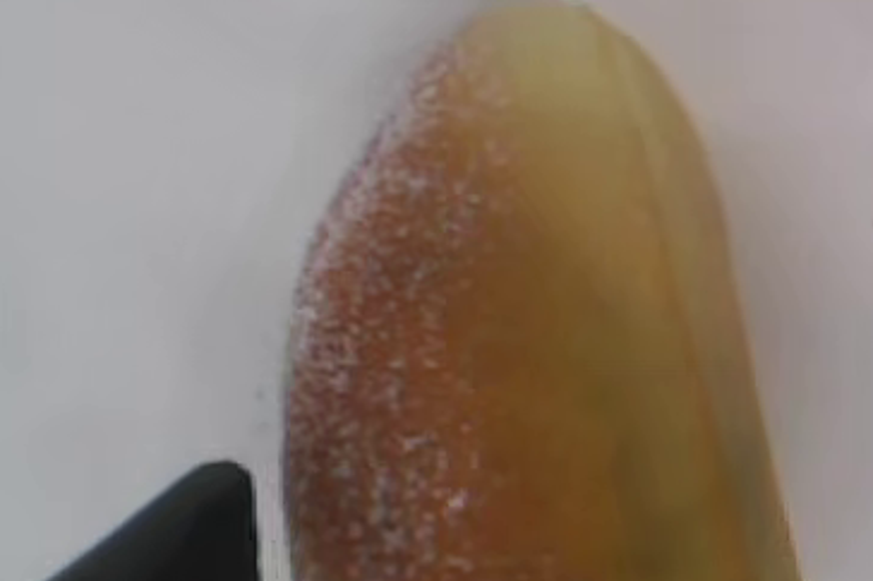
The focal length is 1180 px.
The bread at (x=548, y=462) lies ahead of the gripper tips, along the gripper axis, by 0.009 meters.
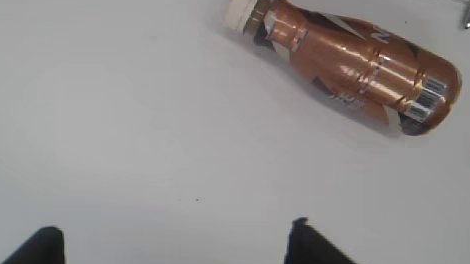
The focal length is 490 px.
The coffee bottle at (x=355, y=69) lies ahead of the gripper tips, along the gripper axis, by 0.224 meters.
